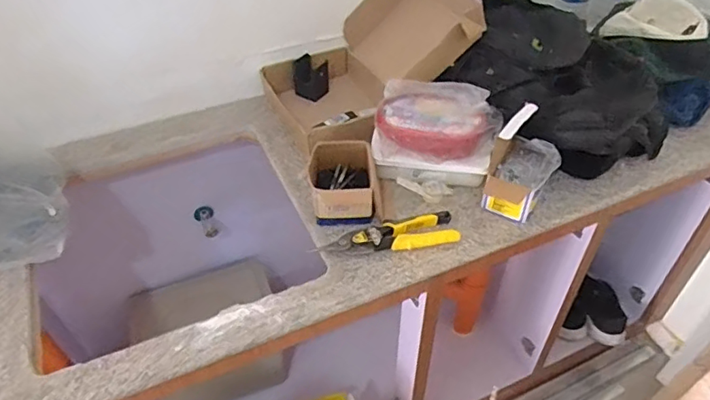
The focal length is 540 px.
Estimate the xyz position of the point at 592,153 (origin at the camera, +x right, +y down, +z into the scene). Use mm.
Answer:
(400, -79, 904)

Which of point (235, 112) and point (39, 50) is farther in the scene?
point (235, 112)

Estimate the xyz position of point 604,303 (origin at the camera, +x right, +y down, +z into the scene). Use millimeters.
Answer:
(718, 299, 1543)

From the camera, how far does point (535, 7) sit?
0.992 metres

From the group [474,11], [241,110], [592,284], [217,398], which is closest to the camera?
[474,11]

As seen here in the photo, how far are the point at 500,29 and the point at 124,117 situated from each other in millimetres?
751

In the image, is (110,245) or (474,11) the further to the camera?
(110,245)

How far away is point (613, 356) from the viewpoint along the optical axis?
1633 millimetres

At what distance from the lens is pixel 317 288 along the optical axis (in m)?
0.805

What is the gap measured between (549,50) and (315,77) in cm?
46.2

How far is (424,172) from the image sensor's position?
3.053 feet

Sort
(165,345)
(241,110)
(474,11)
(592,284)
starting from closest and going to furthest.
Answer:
(165,345), (474,11), (241,110), (592,284)

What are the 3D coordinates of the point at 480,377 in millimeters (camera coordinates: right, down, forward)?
(359, 507, 1532)

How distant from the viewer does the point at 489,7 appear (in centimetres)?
100.9

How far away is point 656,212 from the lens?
1368 mm

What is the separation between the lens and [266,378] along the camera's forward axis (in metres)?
1.454

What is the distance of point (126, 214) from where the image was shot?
114.0 centimetres

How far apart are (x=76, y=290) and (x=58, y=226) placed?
41.1 centimetres

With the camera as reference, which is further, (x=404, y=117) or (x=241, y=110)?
(x=241, y=110)

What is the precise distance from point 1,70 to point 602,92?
1063 millimetres

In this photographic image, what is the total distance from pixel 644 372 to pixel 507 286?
55.5cm

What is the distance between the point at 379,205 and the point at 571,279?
0.550 metres

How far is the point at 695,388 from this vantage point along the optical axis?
1.211 m
